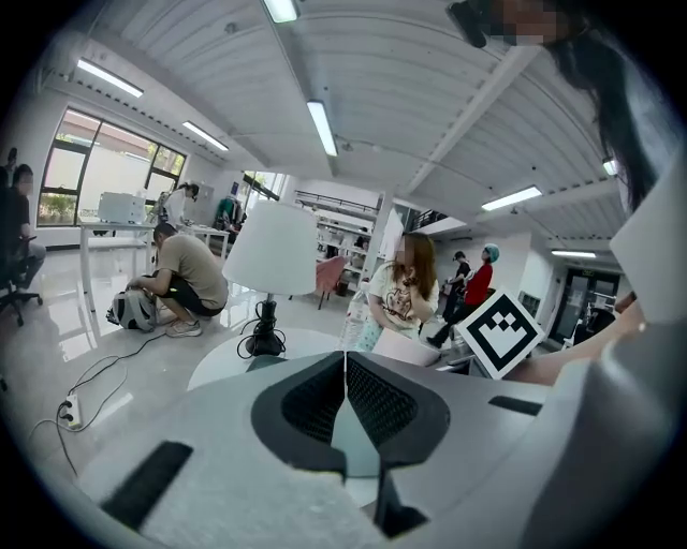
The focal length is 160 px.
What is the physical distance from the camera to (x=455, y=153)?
187.1 cm

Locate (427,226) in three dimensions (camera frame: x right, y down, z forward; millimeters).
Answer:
(3035, -1693, 5410)

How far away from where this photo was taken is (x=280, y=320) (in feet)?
5.896

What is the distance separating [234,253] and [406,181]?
4.027 meters

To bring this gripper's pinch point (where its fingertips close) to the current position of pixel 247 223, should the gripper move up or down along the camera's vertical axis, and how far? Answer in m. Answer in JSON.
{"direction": "up", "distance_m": 0.150}

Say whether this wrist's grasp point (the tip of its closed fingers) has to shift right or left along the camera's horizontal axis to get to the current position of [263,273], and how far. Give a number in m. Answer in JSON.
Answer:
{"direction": "left", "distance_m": 0.150}

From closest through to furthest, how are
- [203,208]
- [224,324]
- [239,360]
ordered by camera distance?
[239,360] → [224,324] → [203,208]

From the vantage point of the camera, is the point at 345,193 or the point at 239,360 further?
the point at 345,193

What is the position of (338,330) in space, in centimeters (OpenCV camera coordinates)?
(-6.9, 71.6, 194.2)

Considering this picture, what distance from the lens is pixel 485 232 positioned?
394.4cm

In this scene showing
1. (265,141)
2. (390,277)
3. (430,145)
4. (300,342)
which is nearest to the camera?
(300,342)

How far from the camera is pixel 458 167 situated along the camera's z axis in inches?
84.64

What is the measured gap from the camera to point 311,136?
7.984ft

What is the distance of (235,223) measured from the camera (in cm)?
473.0

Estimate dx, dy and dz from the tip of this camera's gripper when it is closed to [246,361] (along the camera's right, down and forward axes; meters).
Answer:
(-0.229, 0.148, 0.197)

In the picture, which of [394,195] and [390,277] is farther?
[394,195]

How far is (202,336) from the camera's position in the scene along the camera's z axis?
3.565 feet

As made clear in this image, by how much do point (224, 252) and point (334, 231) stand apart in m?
2.321

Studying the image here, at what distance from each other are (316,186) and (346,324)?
5.081 meters

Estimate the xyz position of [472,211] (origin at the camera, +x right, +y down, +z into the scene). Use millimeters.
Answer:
(3400, -1630, 3485)

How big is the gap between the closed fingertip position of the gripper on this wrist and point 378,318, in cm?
93.5

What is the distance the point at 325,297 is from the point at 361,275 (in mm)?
1080

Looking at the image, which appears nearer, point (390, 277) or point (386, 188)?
point (390, 277)

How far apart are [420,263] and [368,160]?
115.73 inches

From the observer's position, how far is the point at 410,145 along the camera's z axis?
82.32 inches

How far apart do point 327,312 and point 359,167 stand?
10.456 ft

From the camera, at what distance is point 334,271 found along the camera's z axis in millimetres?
2350
